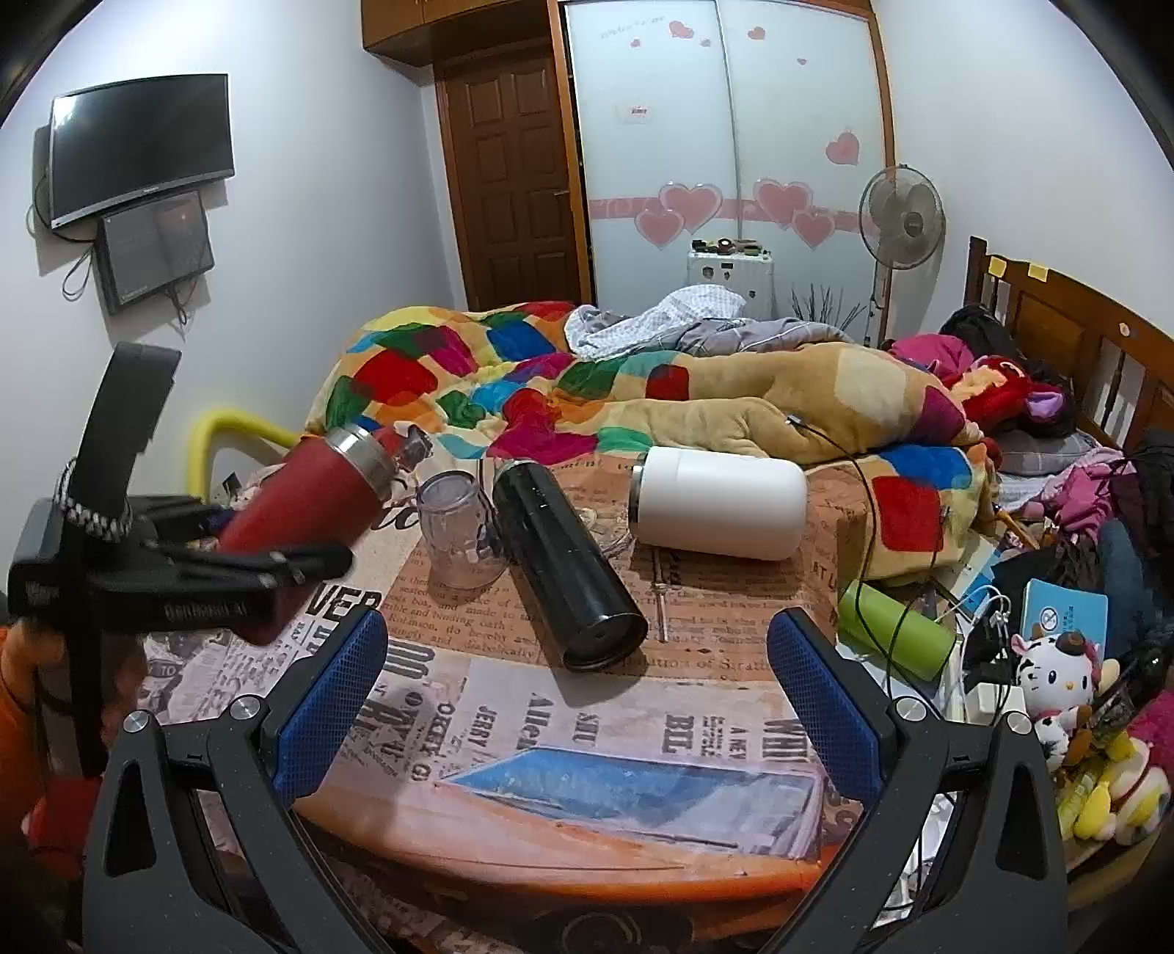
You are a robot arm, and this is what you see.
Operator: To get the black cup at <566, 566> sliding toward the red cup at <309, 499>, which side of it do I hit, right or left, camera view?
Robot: Right
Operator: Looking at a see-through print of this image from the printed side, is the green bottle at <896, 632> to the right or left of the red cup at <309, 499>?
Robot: Right
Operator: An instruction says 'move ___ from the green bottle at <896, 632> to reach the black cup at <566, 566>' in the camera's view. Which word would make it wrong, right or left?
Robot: Right
